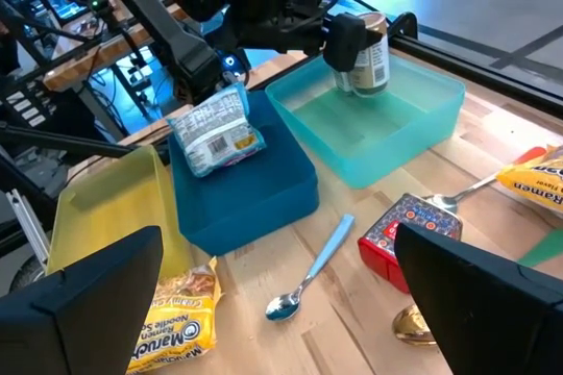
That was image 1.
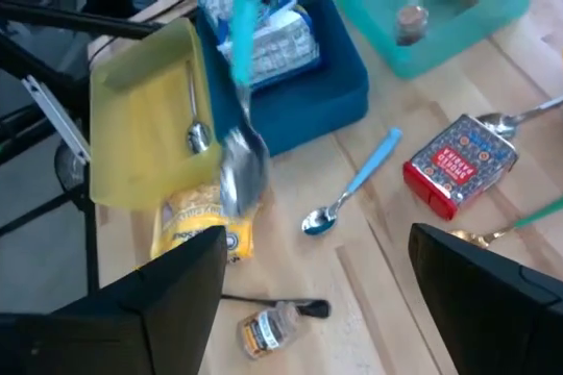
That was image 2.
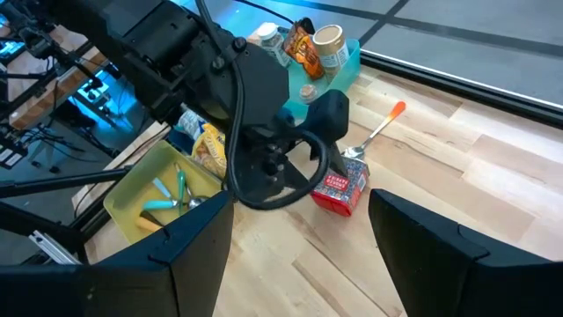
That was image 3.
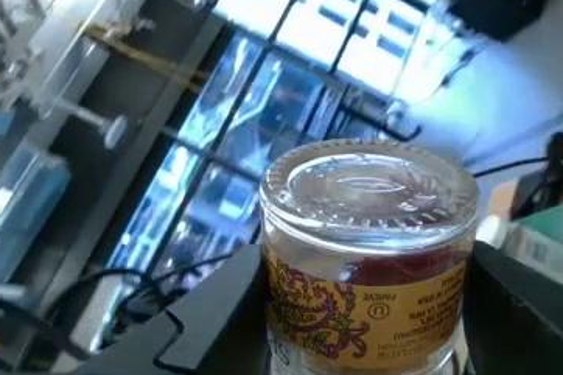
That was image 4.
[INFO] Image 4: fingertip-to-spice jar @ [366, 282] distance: 24 mm
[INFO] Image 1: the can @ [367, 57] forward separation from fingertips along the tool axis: 412 mm
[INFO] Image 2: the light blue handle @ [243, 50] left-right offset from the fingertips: 41 mm left
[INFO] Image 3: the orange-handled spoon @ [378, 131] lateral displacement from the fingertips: 165 mm right
